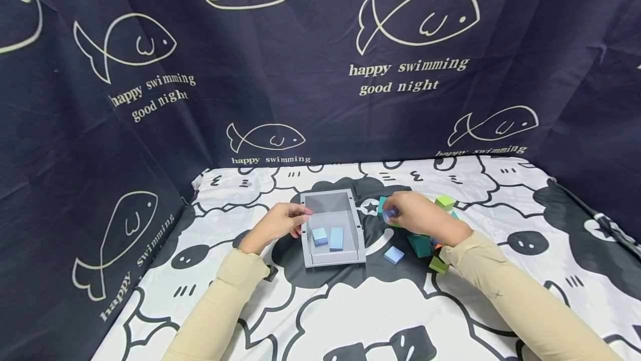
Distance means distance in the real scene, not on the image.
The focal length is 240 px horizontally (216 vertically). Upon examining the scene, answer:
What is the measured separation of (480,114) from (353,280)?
0.554 meters

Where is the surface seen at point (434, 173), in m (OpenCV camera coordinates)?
(0.349, -0.020, 0.687)

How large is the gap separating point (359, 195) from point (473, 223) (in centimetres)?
27.3

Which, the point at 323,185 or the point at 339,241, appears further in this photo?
the point at 323,185

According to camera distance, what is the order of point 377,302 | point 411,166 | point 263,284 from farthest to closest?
point 411,166 > point 263,284 > point 377,302

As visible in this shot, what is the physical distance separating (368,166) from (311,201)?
26.1 centimetres

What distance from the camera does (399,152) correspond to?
704mm

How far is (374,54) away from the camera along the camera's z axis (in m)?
0.509

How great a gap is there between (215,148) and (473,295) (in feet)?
2.511

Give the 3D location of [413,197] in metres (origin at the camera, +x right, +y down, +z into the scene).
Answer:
(0.178, 0.034, 0.424)

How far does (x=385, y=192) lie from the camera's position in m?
0.643

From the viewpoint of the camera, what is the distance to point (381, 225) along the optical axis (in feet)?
1.840

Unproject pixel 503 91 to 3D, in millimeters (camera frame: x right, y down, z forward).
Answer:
(451, -237, 564)

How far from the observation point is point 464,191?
0.623 metres

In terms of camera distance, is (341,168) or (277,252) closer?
(277,252)

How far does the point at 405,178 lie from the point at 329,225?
0.928 feet

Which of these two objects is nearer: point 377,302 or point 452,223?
point 452,223

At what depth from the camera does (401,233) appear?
0.535 metres

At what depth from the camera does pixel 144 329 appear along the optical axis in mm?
426

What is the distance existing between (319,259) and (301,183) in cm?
29.4

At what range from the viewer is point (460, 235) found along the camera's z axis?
14.11 inches

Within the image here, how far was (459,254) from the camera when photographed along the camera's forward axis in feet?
1.135

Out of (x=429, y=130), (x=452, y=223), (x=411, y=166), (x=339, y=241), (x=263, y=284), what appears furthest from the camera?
(x=411, y=166)
